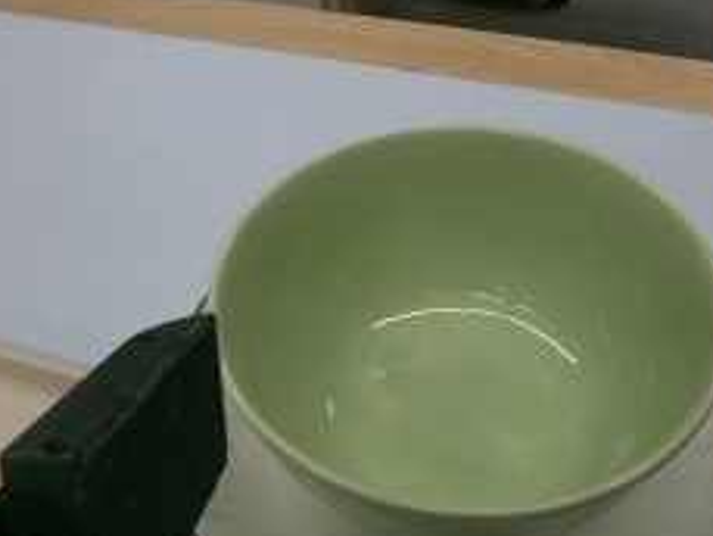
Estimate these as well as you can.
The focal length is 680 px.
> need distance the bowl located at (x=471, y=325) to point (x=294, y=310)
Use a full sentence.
The distance of the bowl located at (x=471, y=325) from point (x=294, y=310) is about 5.9 centimeters.
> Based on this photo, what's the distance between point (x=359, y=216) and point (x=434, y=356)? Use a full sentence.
Point (x=434, y=356) lies at a distance from point (x=359, y=216) of about 4.9 centimeters.
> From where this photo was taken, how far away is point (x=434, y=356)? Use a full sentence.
From the lens, point (x=434, y=356) is about 20.7 centimeters away.
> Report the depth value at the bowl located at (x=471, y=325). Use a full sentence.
From where the picture was taken, the bowl located at (x=471, y=325) is about 21.2 centimeters away.
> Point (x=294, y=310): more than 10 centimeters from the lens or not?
Yes
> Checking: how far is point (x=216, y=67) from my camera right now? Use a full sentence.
Seen from the camera, point (x=216, y=67) lies at a depth of 38.1 centimeters.
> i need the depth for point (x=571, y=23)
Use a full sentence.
The camera sees point (x=571, y=23) at a depth of 157.1 centimeters.
